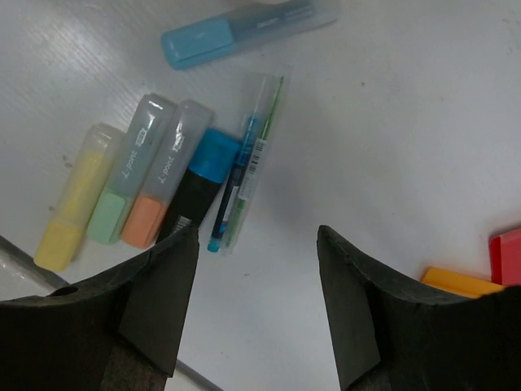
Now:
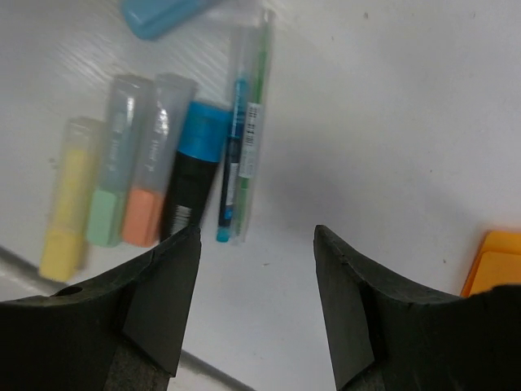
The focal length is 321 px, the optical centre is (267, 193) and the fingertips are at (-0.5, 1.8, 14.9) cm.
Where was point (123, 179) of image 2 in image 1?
[133, 186]
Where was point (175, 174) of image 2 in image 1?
[181, 188]
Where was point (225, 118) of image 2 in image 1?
[235, 147]
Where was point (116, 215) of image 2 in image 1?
[120, 217]
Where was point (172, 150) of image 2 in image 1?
[183, 167]
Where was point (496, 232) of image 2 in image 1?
[434, 269]
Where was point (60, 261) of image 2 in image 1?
[57, 252]
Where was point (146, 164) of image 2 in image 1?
[159, 176]
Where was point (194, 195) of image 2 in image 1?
[195, 209]
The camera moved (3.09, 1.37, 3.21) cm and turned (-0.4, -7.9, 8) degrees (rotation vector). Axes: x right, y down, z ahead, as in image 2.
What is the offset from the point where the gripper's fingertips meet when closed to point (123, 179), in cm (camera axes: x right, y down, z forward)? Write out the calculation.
In image 1: (133, 186)
Lens distortion: small
Corrected for the turn = (133, 186) rotated by (0.4, 7.9, -8) degrees = (182, 199)
Disparity in x = 182 - 123 = 59 px
Pixels from centre = 182 - 267 = -85 px
Depth = (focal length * move right - pixels from centre * move ahead) / disparity = (321 * 3.09 - (-85) * 3.21) / 59 = (991.89 - (-272.85)) / 59 = 1264.74 / 59 = 21.4 cm
Right of the camera = (x - centre x) * depth / focal length = (123 - 267) * 21.4 / 321 = -9.6 cm
Down from the camera = (y - centre y) * depth / focal length = (179 - 193) * 21.4 / 321 = -0.9 cm
Offset = (right, down, depth) - fingertips = (-9.6, -0.9, 21.4) - (-0.5, 1.8, 14.9) = (-9.1, -2.7, 6.5) cm
Would the fingertips close on that exact spot? no
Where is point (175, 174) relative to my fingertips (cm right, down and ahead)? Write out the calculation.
In image 1: (181, 188)
Lens distortion: small
Corrected for the turn = (181, 188) rotated by (0.4, 7.9, -8) degrees = (227, 195)
Disparity in x = 227 - 175 = 52 px
Pixels from centre = 227 - 267 = -40 px
Depth = (focal length * move right - pixels from centre * move ahead) / disparity = (321 * 3.09 - (-40) * 3.21) / 52 = (991.89 - (-128.4)) / 52 = 1120.29 / 52 = 21.5 cm
Right of the camera = (x - centre x) * depth / focal length = (175 - 267) * 21.5 / 321 = -6.2 cm
Down from the camera = (y - centre y) * depth / focal length = (174 - 193) * 21.5 / 321 = -1.3 cm
Offset = (right, down, depth) - fingertips = (-6.2, -1.3, 21.5) - (-0.5, 1.8, 14.9) = (-5.7, -3.1, 6.6) cm
Would the fingertips close on that exact spot? no
